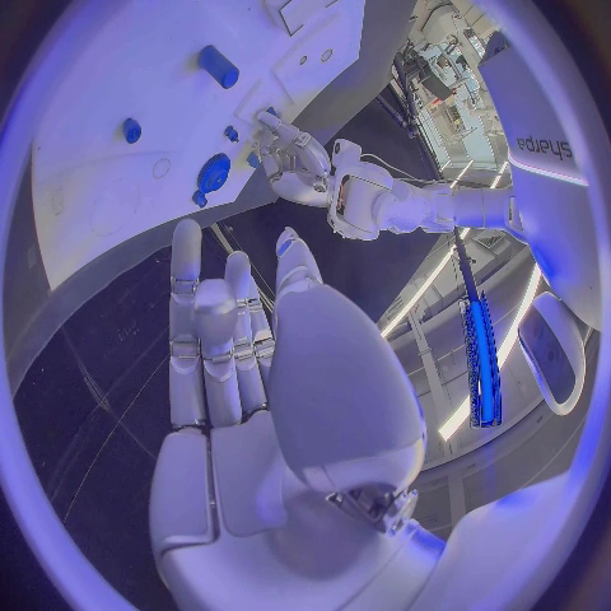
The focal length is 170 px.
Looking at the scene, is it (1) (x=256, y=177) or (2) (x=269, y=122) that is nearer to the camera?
(2) (x=269, y=122)

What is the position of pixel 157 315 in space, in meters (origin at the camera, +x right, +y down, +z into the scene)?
(-0.630, 0.036, 0.602)

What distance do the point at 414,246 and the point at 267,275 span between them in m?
1.214

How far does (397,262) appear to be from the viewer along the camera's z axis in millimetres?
1256

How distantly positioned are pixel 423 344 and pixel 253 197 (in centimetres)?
268.2

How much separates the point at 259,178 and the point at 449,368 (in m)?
3.167

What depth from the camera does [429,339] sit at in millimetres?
2333

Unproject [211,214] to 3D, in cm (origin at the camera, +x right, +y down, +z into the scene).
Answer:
(-20.8, -17.2, 35.4)

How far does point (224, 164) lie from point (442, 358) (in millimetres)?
3102

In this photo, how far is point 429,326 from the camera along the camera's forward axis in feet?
7.956

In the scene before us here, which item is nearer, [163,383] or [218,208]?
[218,208]

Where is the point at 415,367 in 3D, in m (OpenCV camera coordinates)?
(1.848, 0.798, 2.308)

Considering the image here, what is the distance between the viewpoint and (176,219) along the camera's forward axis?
240 mm

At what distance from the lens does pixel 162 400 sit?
525 millimetres

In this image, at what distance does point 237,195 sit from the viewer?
39.5cm

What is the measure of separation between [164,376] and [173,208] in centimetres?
62.7

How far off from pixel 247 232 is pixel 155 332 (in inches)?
26.84

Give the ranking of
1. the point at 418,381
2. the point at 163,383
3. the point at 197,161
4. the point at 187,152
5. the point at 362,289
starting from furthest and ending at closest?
1. the point at 418,381
2. the point at 362,289
3. the point at 163,383
4. the point at 197,161
5. the point at 187,152

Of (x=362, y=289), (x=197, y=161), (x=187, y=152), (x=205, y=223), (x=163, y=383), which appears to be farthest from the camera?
(x=362, y=289)

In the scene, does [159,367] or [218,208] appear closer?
[218,208]

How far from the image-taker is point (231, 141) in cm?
20.7

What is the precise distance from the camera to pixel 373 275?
1252mm

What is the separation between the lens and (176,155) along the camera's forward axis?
14.2 cm
